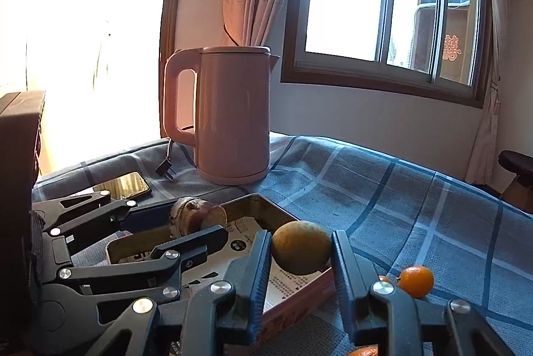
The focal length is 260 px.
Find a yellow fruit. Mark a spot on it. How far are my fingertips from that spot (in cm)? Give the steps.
Where the fingertips would meet: pixel (300, 242), depth ≈ 12.9 cm
Yellow fruit: pixel (301, 246), depth ≈ 10.8 cm
Forward = object depth - fingertip depth = 10.8 - 12.9 = -2.1 cm
Right of the fingertips ≈ 0.0 cm
Down from the fingertips ≈ -0.4 cm
Total distance = √(forward² + right² + down²) = √((-2.1)² + 0.0² + (-0.4)²) = 2.1 cm
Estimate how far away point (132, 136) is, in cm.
102.2
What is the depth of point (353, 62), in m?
1.310
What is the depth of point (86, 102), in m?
0.858
